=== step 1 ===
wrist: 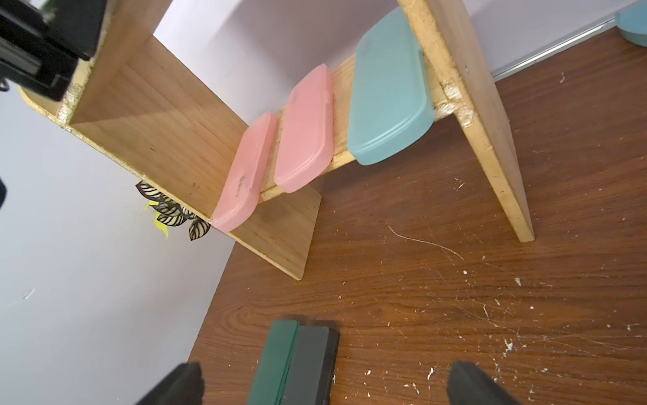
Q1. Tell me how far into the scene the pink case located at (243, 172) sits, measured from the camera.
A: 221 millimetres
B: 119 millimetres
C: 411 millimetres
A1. C

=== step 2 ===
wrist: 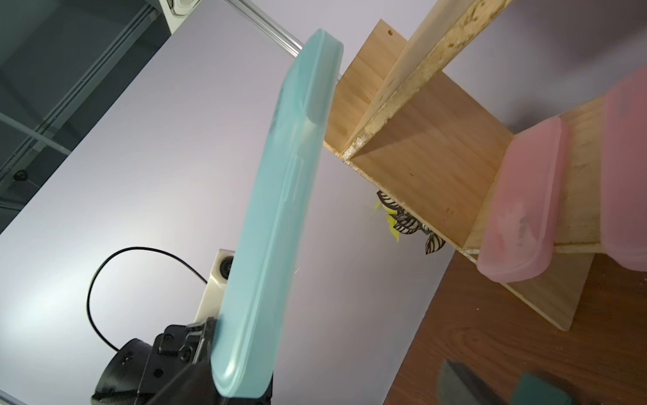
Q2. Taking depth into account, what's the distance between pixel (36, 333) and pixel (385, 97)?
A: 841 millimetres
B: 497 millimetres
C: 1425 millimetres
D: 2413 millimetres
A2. A

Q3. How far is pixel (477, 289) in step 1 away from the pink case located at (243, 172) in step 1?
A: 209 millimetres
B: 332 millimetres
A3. B

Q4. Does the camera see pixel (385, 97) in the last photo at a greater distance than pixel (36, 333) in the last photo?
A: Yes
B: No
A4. B

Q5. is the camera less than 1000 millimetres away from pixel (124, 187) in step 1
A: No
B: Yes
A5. B

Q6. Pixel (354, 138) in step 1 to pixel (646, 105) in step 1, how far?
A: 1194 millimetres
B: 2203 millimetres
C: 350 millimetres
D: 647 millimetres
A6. C

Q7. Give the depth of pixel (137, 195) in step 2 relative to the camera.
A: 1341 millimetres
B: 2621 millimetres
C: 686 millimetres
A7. C

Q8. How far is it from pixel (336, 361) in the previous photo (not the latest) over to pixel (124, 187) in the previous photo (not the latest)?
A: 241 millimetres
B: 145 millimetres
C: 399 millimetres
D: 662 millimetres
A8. D

